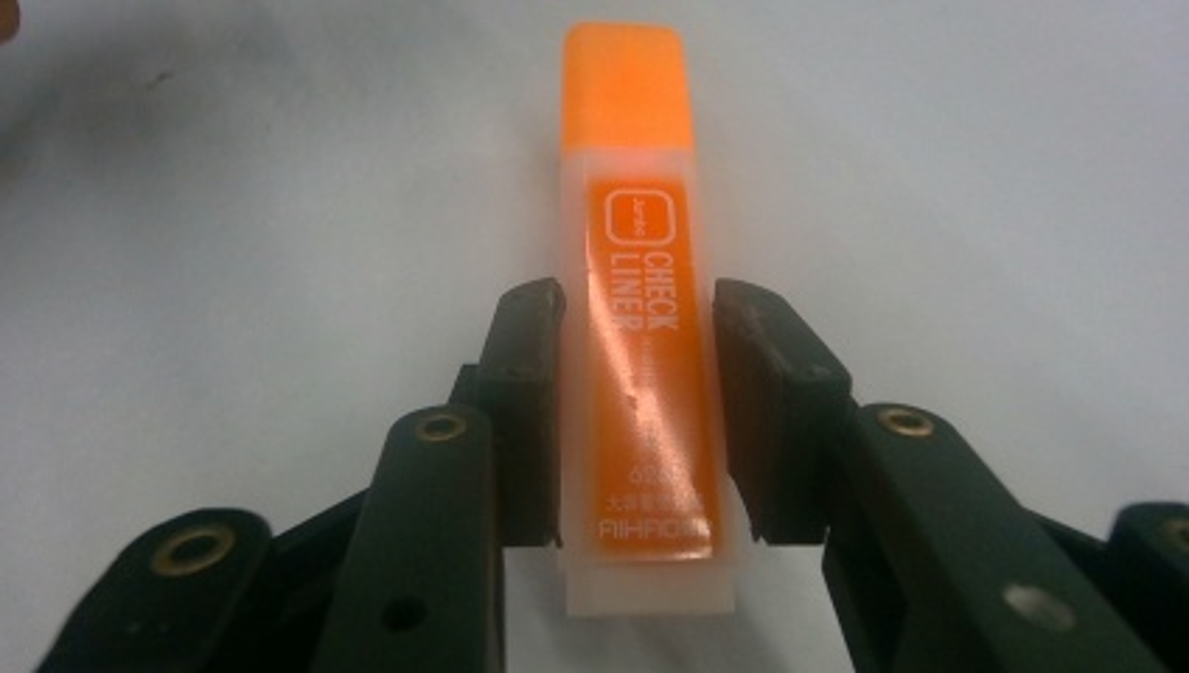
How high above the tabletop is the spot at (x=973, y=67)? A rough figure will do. 0 centimetres.
